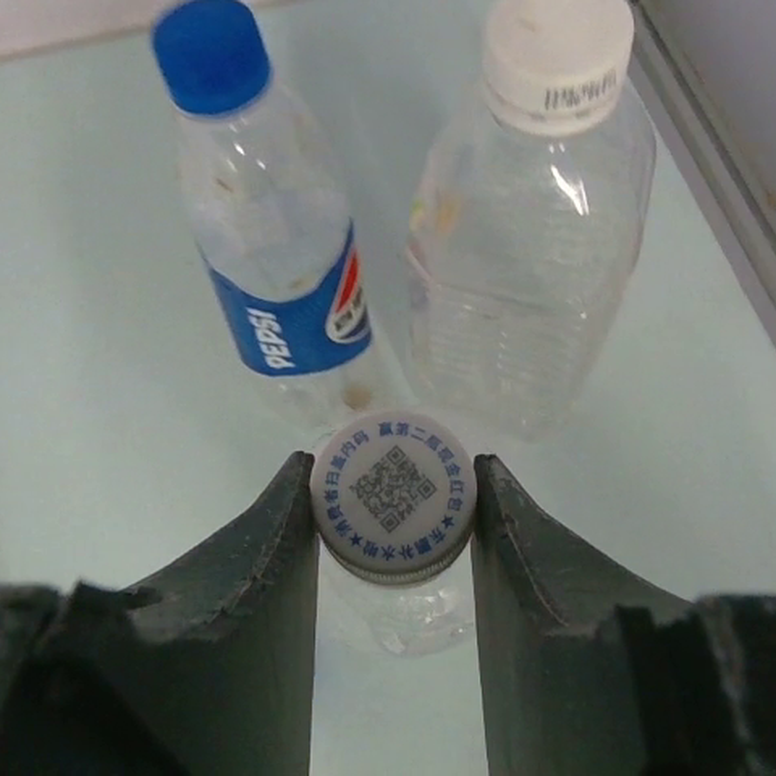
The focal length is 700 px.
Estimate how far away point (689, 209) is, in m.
0.440
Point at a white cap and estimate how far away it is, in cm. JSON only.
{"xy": [560, 41], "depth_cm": 17.8}
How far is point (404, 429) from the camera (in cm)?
13.0
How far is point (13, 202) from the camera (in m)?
0.458
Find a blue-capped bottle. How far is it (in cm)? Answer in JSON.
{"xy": [265, 194], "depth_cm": 22.3}
